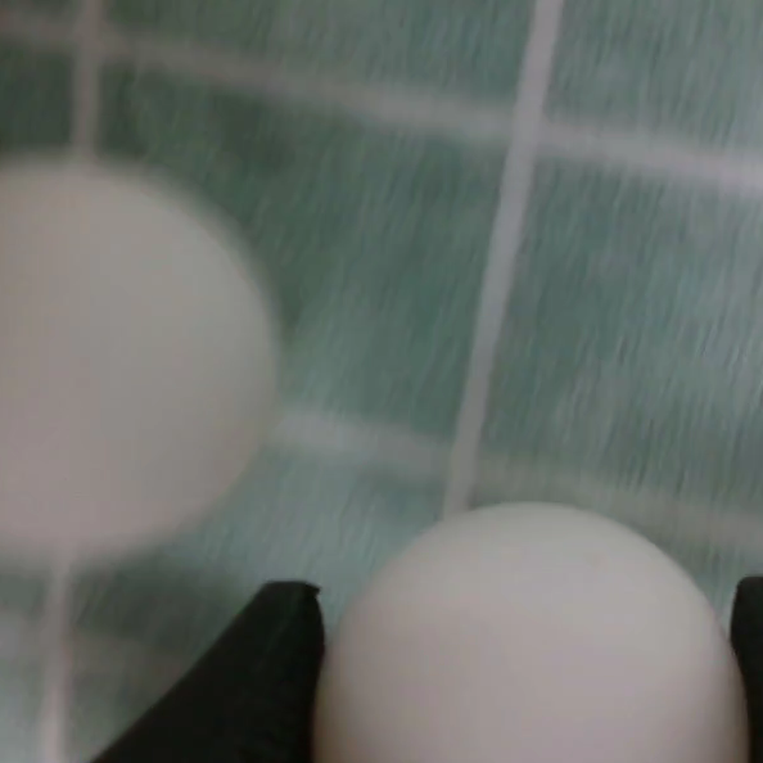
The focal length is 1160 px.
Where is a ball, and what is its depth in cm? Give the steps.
Pixel: (531, 678)
Endpoints: (325, 657), (734, 657)
Size in pixels = 734 - 325 = 409 px
Actual size ≈ 3.7 cm
Distance = focal length · actual size / size in pixels = 1160 · 3.7 / 409 = 10.5 cm
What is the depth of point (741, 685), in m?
0.107
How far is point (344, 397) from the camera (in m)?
0.133
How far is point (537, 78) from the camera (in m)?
0.118
